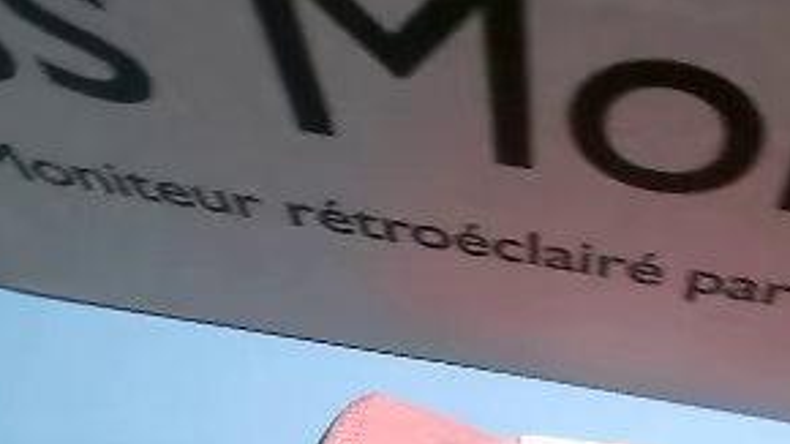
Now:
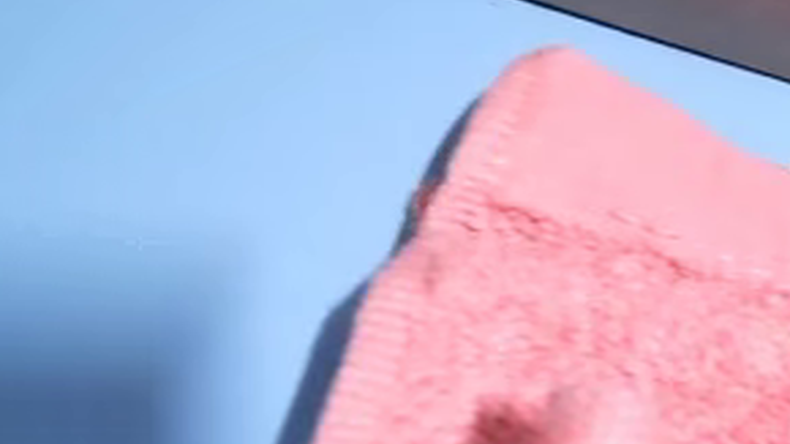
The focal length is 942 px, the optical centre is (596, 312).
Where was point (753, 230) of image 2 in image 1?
out of view
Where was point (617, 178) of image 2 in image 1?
out of view
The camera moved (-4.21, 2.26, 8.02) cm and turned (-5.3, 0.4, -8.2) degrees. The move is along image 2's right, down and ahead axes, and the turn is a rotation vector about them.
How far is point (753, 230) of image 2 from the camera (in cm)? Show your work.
Same point in image 1: out of view, so can't triangulate
Estimated depth ~ 10.2 cm
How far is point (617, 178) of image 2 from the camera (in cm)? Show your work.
Same point in image 1: out of view, so can't triangulate
Estimated depth ~ 10.2 cm
